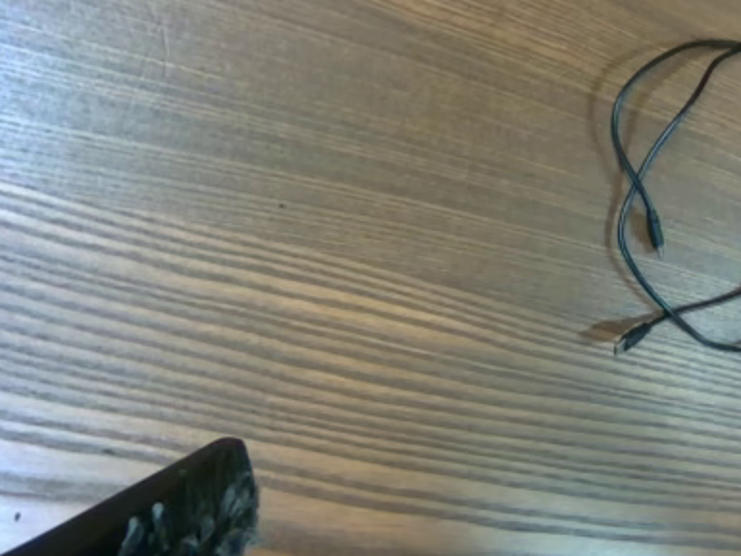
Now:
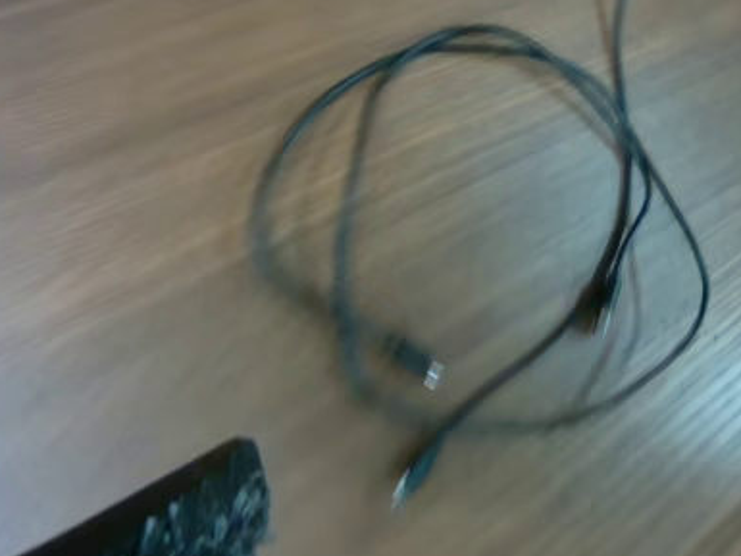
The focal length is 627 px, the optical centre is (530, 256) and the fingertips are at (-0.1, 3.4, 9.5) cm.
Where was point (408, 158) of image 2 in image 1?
[715, 128]
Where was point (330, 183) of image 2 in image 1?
[673, 105]
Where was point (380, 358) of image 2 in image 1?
[639, 219]
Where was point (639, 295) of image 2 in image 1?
out of view
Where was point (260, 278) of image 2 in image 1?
[608, 118]
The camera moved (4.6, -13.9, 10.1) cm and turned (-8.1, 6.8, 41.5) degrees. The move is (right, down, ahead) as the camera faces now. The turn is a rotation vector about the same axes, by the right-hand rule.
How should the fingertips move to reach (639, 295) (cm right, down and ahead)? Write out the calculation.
Match in image 1: out of view, so can't triangulate
Estimated depth ≈ 31.7 cm
Right of the camera = (x - centre x) · depth / focal length = (639 - 530) · 31.7 / 627 = 5.5 cm
Down from the camera = (y - centre y) · depth / focal length = (295 - 256) · 31.7 / 627 = 2.0 cm
Offset = (right, down, depth) - fingertips = (5.5, 2.0, 31.7) - (-0.1, 3.4, 9.5) = (5.6, -1.4, 22.2) cm
If I closed now, would that point be between the fingertips? no
